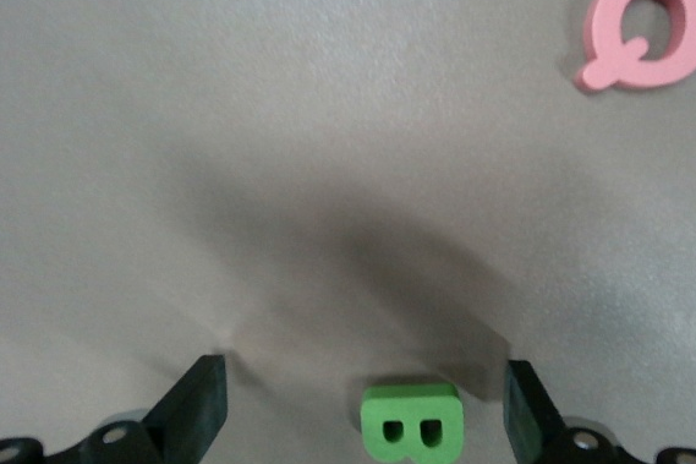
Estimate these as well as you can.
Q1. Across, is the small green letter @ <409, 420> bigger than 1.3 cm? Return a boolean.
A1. True

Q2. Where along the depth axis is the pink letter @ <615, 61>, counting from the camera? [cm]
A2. Approximately 12.7 cm.

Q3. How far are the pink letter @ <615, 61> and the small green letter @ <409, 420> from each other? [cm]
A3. Approximately 12.0 cm.

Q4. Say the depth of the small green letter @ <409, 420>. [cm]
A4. Approximately 14.4 cm.

